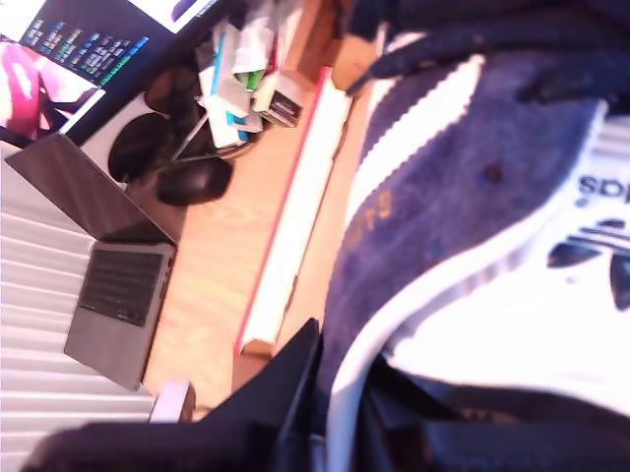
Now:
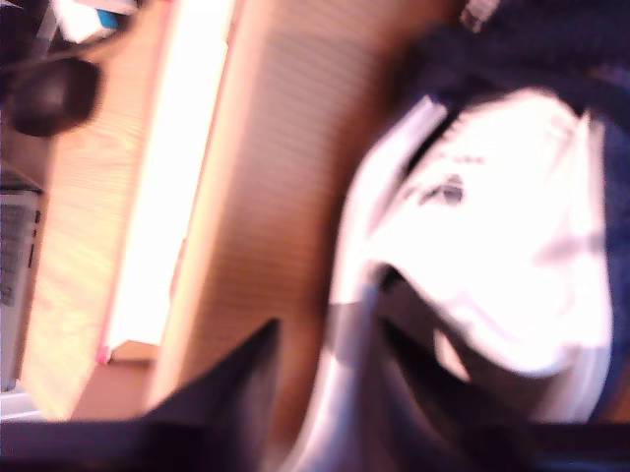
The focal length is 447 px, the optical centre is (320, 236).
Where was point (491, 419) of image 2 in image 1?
on the gripper
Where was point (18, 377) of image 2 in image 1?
[141, 380]
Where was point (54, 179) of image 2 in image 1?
[186, 236]
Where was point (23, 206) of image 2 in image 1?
[159, 255]
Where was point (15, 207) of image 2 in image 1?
[152, 255]
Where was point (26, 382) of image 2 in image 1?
[150, 382]
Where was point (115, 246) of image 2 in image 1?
[237, 283]
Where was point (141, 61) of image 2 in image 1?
[263, 162]
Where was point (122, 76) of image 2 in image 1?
[247, 170]
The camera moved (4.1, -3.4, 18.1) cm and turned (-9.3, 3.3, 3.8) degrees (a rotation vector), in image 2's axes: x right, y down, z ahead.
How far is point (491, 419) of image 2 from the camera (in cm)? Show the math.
In image 1: it moves with the camera, so can't triangulate
Depth: about 7.9 cm
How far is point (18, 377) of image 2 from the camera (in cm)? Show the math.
In image 1: (141, 380)
Lens distortion: small
Without the rotation = (141, 380) rotated by (9.3, -3.3, -3.8) degrees = (126, 318)
Shift in x = 126 - 18 = 108 px
Pixels from centre = 126 - 320 = -194 px
Depth = (focal length * move right - pixels from centre * move ahead) / shift = (447 * 4.1 - (-194) * 18.1) / 108 = (1832.7 - (-3511.4)) / 108 = 5344.1 / 108 = 49.5 cm
